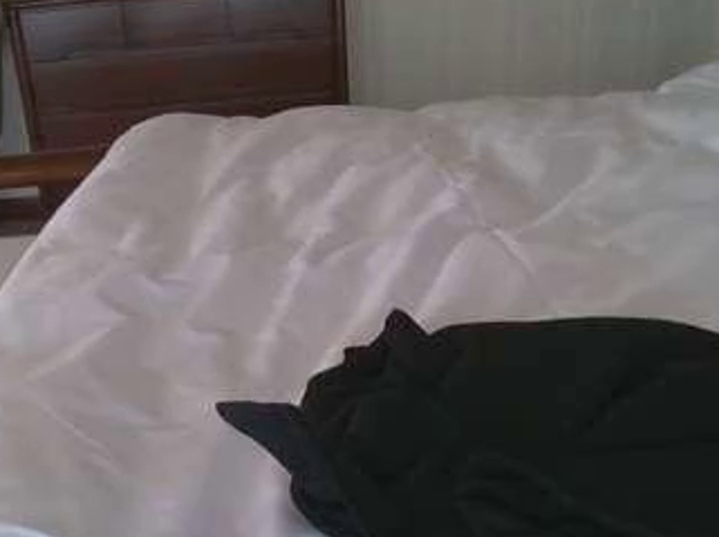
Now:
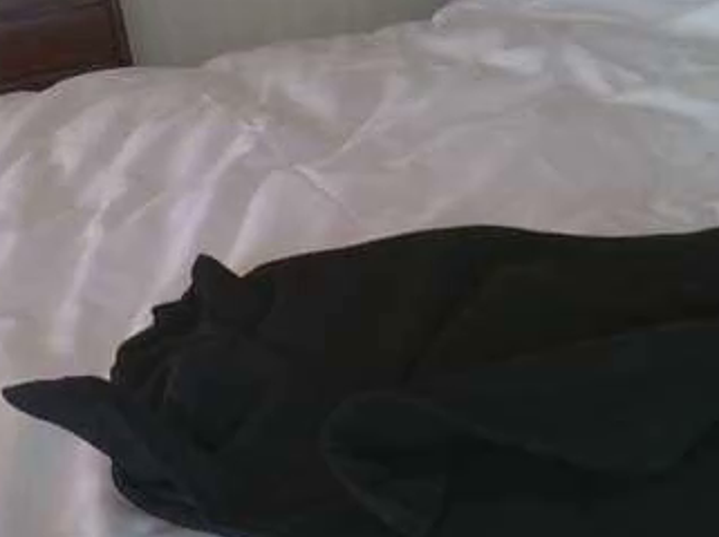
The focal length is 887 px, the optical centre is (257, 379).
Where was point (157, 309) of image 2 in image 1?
[349, 350]
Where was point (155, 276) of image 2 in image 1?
[349, 316]
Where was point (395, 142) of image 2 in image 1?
[596, 219]
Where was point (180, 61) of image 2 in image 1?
[394, 97]
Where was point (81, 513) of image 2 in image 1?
[261, 518]
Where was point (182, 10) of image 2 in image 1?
[404, 47]
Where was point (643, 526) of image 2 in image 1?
out of view
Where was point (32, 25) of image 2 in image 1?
[260, 49]
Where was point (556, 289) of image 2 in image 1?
out of view
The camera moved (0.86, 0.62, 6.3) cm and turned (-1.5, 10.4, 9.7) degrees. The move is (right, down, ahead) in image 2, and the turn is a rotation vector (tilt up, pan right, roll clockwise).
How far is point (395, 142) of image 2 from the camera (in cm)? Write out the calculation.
Match in image 1: (596, 219)
Lens distortion: small
With the camera's turn undone = (596, 219) rotated by (1.5, -10.4, -9.7) degrees = (392, 164)
Parallax in y = 164 − 142 = 22 px
Pixels from centre = 164 − 379 = -215 px
Depth = (focal length × move down − pixels from centre × move ahead) / parallax = (887 × 0.62 − (-215) × 6.3) / 22 = (549.94 − (-1354.5)) / 22 = 1904.44 / 22 = 86.6 cm
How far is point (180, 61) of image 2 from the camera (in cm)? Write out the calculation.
Match in image 1: (394, 97)
Lens distortion: small
With the camera's turn undone = (394, 97) rotated by (1.5, -10.4, -9.7) degrees = (182, 68)
Parallax in y = 68 − 61 = 7 px, too small to triangulate
Depth ≈ 354.3 cm
